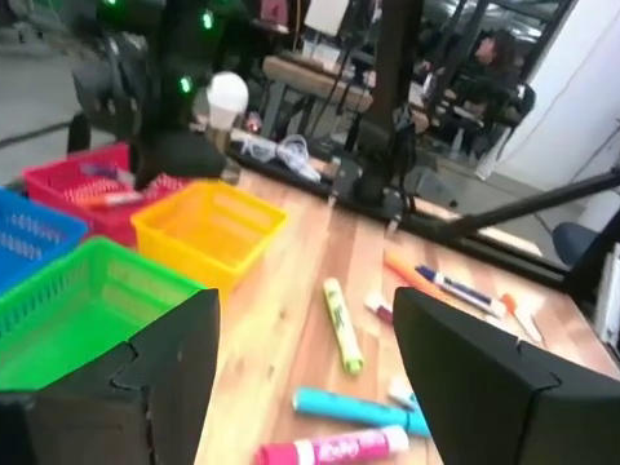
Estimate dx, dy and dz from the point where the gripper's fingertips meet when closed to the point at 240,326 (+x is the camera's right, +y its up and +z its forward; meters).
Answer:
(-0.065, -0.067, 0.277)

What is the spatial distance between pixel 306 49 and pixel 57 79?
242.9 centimetres

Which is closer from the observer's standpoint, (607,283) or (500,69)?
(607,283)

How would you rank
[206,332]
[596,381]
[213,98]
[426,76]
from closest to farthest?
[596,381] < [206,332] < [213,98] < [426,76]

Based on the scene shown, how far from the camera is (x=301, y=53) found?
2171 millimetres

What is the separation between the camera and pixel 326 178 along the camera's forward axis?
2.461ft

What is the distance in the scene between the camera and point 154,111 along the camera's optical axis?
359 millimetres

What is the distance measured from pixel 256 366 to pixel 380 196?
1.384 ft

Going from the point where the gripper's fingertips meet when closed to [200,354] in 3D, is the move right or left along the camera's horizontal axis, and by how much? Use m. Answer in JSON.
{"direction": "left", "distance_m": 0.022}

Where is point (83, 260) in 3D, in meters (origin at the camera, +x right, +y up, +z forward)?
(-0.179, -0.022, 0.314)

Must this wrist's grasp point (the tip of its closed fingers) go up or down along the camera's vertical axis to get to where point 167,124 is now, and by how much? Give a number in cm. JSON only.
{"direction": "up", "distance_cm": 11.8}

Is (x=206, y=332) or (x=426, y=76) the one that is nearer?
(x=206, y=332)

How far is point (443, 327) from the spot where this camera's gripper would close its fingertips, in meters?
0.036

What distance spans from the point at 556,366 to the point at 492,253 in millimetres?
689

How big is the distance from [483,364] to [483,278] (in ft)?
2.067

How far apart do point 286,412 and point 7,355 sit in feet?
0.666

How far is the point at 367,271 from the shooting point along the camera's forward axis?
1.813 ft

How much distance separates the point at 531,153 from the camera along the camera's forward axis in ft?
13.210

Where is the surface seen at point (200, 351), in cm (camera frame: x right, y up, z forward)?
(-2.2, -2.4, 8.4)

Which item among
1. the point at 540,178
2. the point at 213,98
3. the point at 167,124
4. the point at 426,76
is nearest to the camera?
the point at 167,124

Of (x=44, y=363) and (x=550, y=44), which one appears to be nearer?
(x=44, y=363)

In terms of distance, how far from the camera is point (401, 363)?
16.58 inches

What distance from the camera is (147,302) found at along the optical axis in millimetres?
334

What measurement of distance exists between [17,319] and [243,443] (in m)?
0.176

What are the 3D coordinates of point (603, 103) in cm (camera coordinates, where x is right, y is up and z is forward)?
(244.8, 107.6, 371.8)

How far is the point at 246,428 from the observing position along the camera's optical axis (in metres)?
0.298

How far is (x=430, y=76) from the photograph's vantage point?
2210 mm
